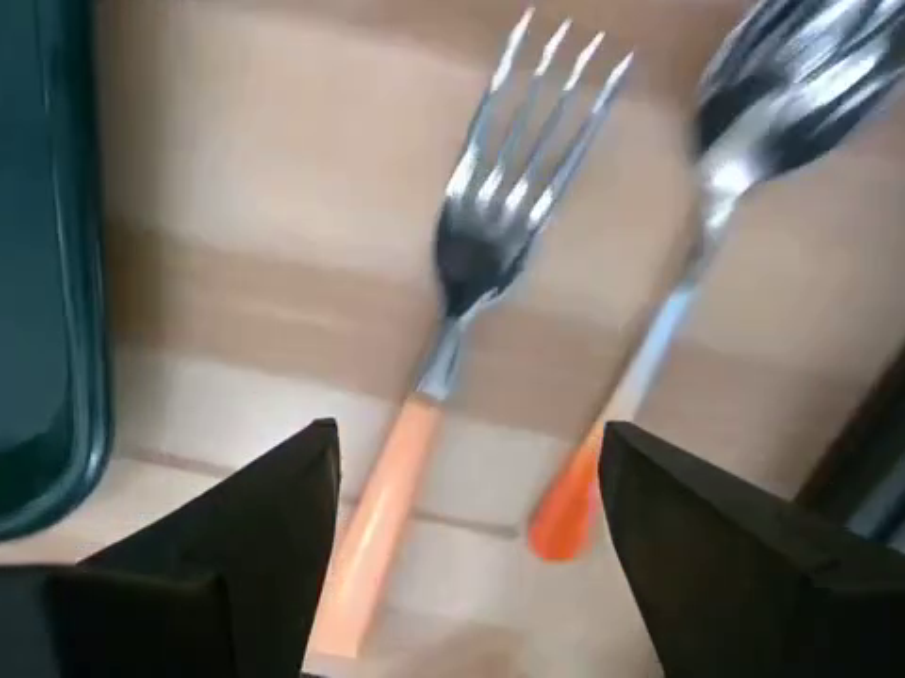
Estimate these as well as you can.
the spoon at [709, 208] left or right of hand - Right
Own-frame vertical gripper shift toward the fork at [455, 300] - Up
Aim at the spoon at [709, 208] image vertical direction - Up
